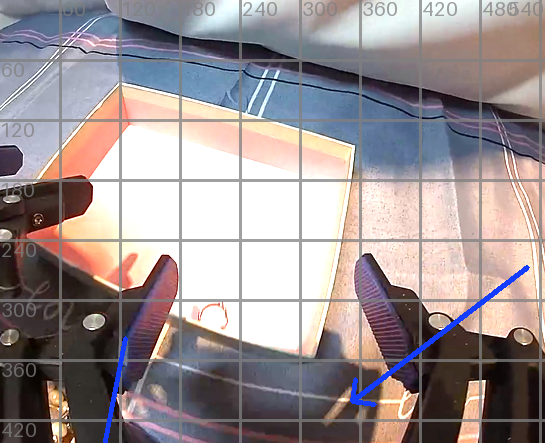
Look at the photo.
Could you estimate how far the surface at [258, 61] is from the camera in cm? It's about 32.8 centimetres away.
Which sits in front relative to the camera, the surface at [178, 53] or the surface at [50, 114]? Going with the surface at [50, 114].
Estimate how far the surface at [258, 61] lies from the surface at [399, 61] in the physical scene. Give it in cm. 16.2 centimetres
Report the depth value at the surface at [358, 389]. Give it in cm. About 17.3 centimetres from the camera.
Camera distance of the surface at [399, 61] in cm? Around 24.8 centimetres.
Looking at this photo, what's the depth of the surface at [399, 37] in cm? Close to 21.3 centimetres.
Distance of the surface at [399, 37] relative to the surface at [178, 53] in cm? About 25.1 centimetres, straight-line.
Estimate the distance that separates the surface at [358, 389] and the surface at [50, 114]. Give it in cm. My estimate is 36.9 centimetres.
